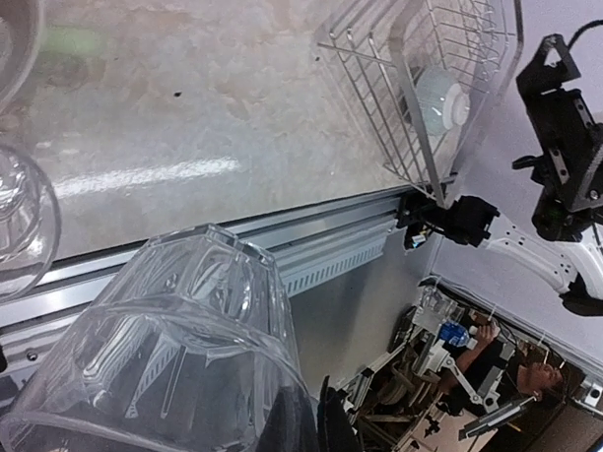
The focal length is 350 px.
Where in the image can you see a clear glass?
[172,366]

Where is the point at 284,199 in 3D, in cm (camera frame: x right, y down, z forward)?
(-1.9, -3.0, 38.6)

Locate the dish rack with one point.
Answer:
[378,100]

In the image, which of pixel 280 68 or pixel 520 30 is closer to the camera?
pixel 280 68

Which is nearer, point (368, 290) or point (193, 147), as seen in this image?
point (193, 147)

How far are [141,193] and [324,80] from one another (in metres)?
0.224

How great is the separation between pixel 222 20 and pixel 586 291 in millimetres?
641

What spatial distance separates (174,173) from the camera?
0.912 ft

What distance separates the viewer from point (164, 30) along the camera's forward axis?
0.714 ft

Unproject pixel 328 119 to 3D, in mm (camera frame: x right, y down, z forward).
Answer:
(31, -122, 387)

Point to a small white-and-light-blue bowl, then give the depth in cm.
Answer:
[442,96], 43.1 cm

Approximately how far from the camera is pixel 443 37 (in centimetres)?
50.4

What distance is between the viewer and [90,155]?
0.717 ft

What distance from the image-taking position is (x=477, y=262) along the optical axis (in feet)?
2.644

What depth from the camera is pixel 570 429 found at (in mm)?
2176

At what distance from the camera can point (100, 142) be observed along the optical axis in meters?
0.221

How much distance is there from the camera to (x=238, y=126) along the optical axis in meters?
0.305

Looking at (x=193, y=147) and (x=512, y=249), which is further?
(x=512, y=249)

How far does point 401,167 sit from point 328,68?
0.256 m

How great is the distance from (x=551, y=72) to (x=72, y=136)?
369 millimetres
